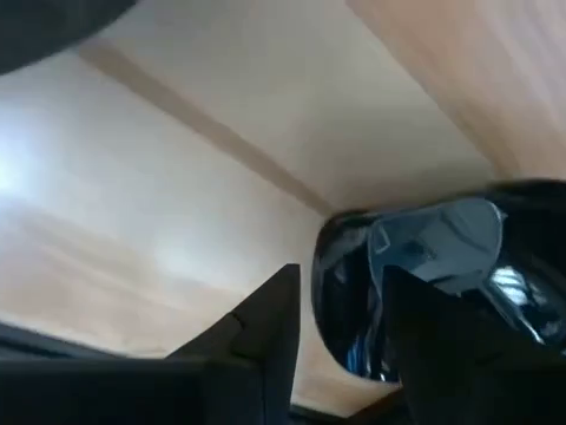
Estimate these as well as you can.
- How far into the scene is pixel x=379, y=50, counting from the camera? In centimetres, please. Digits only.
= 8.3
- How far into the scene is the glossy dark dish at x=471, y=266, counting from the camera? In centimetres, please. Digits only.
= 9.1
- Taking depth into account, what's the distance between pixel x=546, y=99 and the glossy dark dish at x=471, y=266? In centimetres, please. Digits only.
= 4.7
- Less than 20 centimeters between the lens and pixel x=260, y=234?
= yes
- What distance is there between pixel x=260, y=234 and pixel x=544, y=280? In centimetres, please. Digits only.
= 7.7
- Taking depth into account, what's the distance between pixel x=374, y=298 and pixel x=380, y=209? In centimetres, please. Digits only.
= 2.6
